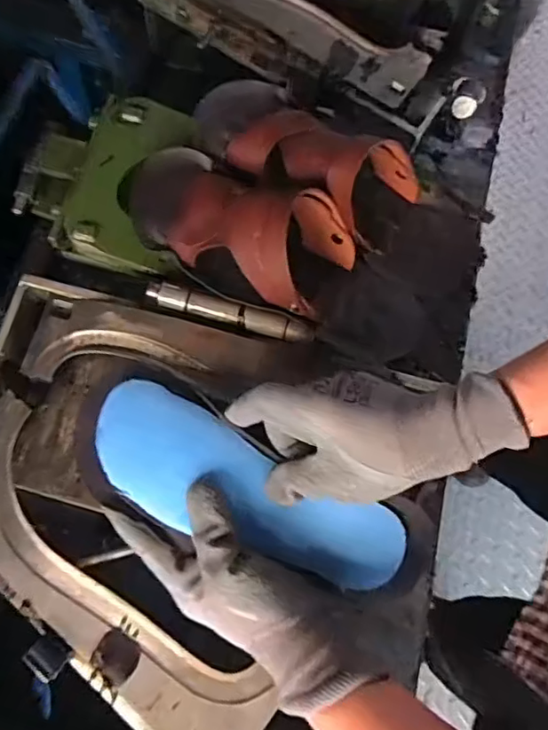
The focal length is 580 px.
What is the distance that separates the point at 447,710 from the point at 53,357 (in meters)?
0.55

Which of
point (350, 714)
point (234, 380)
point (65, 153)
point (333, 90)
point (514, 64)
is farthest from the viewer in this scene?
point (514, 64)

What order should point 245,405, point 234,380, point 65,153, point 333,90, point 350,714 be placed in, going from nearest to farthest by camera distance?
point 350,714, point 245,405, point 234,380, point 65,153, point 333,90

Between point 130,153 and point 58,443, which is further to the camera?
point 58,443

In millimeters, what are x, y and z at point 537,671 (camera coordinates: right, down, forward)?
(222, 257, 535)

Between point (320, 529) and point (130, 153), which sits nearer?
point (320, 529)

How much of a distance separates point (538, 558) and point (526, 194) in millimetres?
1129

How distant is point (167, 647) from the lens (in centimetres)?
42.4

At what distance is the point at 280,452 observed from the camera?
1.397ft

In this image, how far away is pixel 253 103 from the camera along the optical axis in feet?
1.74

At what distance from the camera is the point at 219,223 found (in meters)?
0.46

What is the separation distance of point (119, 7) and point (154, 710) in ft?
2.96

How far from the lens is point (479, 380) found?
1.209 ft

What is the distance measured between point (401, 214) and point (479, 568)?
0.45 meters

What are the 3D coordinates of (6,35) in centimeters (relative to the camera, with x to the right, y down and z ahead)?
(-50.4, -62.0, 101.0)

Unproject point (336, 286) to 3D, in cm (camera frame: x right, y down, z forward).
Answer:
(5.1, -6.6, 48.4)

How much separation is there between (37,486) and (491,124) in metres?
0.72

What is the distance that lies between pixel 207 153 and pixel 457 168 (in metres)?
0.39

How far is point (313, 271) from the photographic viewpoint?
1.588 ft

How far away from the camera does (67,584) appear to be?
1.383 ft

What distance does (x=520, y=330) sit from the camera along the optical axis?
55.18 inches

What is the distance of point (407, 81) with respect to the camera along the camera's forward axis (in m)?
0.60

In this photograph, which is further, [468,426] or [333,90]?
[333,90]
